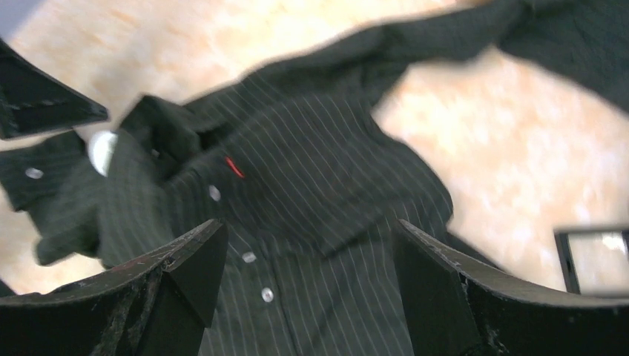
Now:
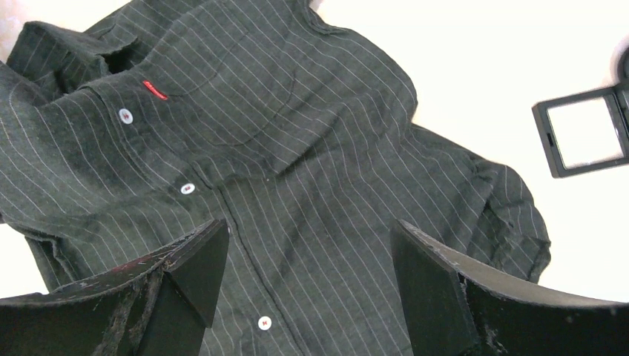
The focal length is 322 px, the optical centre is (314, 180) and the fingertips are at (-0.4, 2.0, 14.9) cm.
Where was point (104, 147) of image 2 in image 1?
[197, 220]
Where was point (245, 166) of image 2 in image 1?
[299, 245]
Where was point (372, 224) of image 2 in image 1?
[399, 313]
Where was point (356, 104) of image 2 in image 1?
[399, 206]
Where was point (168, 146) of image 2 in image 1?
[240, 220]
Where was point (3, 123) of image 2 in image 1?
[132, 195]
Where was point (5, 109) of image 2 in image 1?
[137, 186]
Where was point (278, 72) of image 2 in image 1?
[337, 167]
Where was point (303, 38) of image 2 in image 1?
[363, 143]
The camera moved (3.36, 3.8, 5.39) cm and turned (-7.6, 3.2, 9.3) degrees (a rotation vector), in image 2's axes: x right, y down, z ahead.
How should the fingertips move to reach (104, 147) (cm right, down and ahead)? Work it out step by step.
Same point in image 1: (197, 220)
Lens distortion: small
Without the rotation = (197, 220) rotated by (7.6, -3.2, -9.3) degrees = (182, 198)
Shift in x = 182 - 104 = 78 px
Pixels from centre = 182 - 314 = -132 px
Depth = (focal length * move right - pixels from centre * move ahead) / shift = (322 * 3.36 - (-132) * 5.39) / 78 = (1081.92 - (-711.48)) / 78 = 1793.4 / 78 = 23.0 cm
Right of the camera ~ -15.2 cm
Down from the camera ~ -2.3 cm
Offset = (right, down, depth) - fingertips = (-15.2, -2.3, 23.0) - (-0.4, 2.0, 14.9) = (-14.8, -4.3, 8.1) cm
Between the fingers? no
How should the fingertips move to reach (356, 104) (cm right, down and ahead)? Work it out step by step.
Same point in image 1: (399, 206)
Lens distortion: small
Without the rotation = (399, 206) rotated by (7.6, -3.2, -9.3) degrees = (380, 151)
Shift in y = 151 - 104 = 47 px
Pixels from centre = 151 - 180 = -29 px
Depth = (focal length * move down - pixels from centre * move ahead) / shift = (322 * 3.8 - (-29) * 5.39) / 47 = (1223.6 - (-156.31)) / 47 = 1379.91 / 47 = 29.4 cm
Right of the camera = (x - centre x) * depth / focal length = (356 - 314) * 29.4 / 322 = 3.8 cm
Down from the camera = (y - centre y) * depth / focal length = (104 - 180) * 29.4 / 322 = -6.9 cm
Offset = (right, down, depth) - fingertips = (3.8, -6.9, 29.4) - (-0.4, 2.0, 14.9) = (4.2, -8.9, 14.5) cm
Between the fingers? no
